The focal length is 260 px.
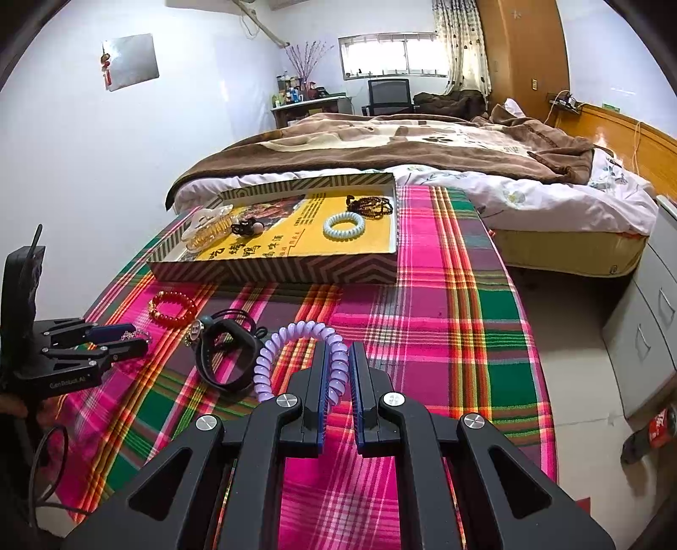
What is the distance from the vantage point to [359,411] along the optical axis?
76 mm

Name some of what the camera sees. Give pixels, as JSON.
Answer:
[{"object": "purple spiral hair tie", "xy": [296, 334]}, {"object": "floor", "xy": [589, 451]}]

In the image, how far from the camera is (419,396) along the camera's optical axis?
0.154 meters

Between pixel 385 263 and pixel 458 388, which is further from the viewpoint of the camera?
pixel 385 263

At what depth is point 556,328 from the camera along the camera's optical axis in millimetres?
670

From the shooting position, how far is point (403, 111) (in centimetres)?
211.6

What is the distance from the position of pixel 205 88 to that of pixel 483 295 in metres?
2.184

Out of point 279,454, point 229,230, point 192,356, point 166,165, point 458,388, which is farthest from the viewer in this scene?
point 166,165

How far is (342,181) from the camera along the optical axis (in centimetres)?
40.5

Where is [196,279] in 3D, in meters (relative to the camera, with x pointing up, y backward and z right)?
(0.005, -0.285, -0.169)

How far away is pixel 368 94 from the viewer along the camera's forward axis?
2.212m

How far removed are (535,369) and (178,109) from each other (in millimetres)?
2028

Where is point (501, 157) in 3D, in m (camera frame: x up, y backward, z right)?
(0.464, -0.731, 0.603)

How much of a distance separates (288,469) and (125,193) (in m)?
1.598

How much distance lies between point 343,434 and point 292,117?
115.25 inches

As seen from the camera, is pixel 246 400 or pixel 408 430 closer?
pixel 408 430

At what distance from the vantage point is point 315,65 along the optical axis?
210.1 centimetres

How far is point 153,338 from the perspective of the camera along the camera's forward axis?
0.225 meters
